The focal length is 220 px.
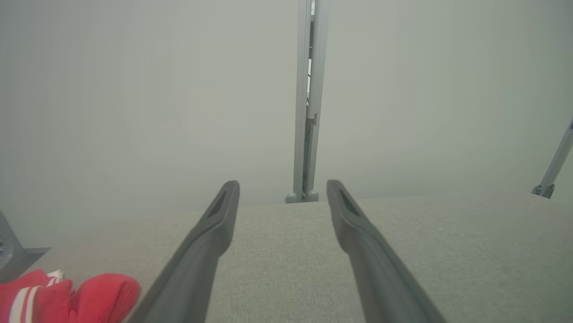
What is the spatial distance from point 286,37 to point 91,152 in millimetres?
623

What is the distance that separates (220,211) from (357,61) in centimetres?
65.7

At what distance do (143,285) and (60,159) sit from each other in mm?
600

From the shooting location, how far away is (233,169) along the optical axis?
68.3 centimetres

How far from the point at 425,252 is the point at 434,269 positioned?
0.105ft

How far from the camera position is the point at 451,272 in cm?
27.7

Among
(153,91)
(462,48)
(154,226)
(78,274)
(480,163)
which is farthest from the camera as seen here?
(480,163)

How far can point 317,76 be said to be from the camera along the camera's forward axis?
616 millimetres

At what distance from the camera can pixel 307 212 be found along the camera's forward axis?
0.425 meters

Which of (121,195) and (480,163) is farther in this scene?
(480,163)

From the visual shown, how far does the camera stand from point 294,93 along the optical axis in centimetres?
61.9

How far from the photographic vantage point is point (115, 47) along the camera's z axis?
0.513 meters

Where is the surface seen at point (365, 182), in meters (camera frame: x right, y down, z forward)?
(0.279, 0.042, 0.776)

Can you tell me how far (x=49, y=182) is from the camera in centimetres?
61.8

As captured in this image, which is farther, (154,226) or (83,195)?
(83,195)

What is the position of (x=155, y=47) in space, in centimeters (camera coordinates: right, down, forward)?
(-32.2, -30.2, 52.5)

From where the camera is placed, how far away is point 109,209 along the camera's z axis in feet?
2.230

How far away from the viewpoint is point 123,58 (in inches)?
20.62

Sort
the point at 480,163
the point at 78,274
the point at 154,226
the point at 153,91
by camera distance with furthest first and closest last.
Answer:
the point at 480,163, the point at 153,91, the point at 154,226, the point at 78,274

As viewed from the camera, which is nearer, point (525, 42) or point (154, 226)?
point (154, 226)

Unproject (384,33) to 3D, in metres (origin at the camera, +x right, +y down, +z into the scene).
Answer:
(0.264, -0.372, 0.588)

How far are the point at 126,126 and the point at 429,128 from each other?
0.915 meters

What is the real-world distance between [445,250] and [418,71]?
543 mm
